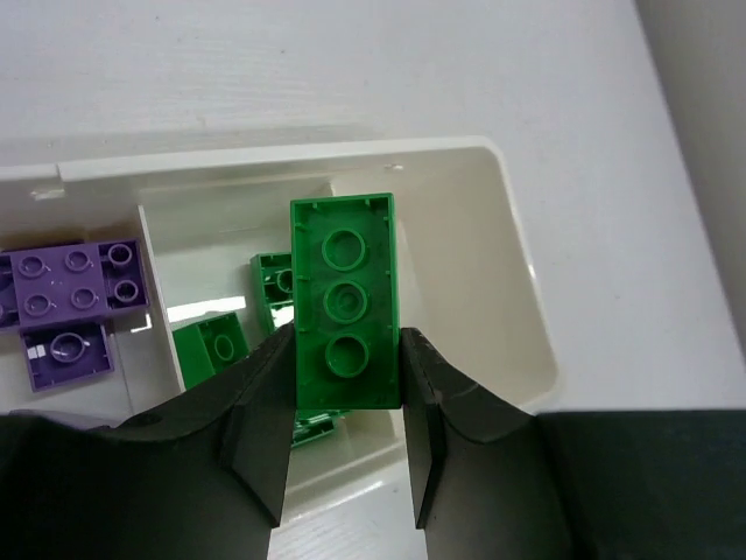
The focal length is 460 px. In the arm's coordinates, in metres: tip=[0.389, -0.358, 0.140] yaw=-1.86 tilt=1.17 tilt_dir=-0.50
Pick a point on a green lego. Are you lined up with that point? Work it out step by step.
Green lego: pixel (271, 267)
Going straight down, the gripper lands at: (357, 336)
Error right in the image ≈ -0.007 m
Error up in the image ≈ 0.048 m
Image right, in the arm's axes = (cos(yaw), sin(yaw)) = (cos(-1.86), sin(-1.86)) = (-0.285, -0.958)
Image up, in the arm's axes = (-sin(yaw), cos(yaw)) = (0.958, -0.285)
Move = error right · image right + error up · image up = -0.007 · (-0.285, -0.958) + 0.048 · (0.958, -0.285) = (0.048, -0.007) m
New position = tip + move = (0.389, -0.358) + (0.048, -0.007) = (0.437, -0.365) m
Length of the move = √(0.048² + (-0.007)²) = 0.049 m
Lined up (within 0.02 m)? 0.049 ≥ 0.02, so no
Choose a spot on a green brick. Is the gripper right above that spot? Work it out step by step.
Green brick: pixel (343, 233)
Going straight down, the gripper lands at: (357, 336)
Error right in the image ≈ -0.011 m
Error up in the image ≈ 0.029 m
Image right, in the arm's axes = (cos(yaw), sin(yaw)) = (cos(-1.86), sin(-1.86)) = (-0.285, -0.958)
Image up, in the arm's axes = (-sin(yaw), cos(yaw)) = (0.958, -0.285)
Move = error right · image right + error up · image up = -0.011 · (-0.285, -0.958) + 0.029 · (0.958, -0.285) = (0.031, 0.002) m
New position = tip + move = (0.389, -0.358) + (0.031, 0.002) = (0.420, -0.356) m
Length of the move = √(0.031² + 0.002²) = 0.031 m
Lined up (within 0.02 m)? 0.031 ≥ 0.02, so no
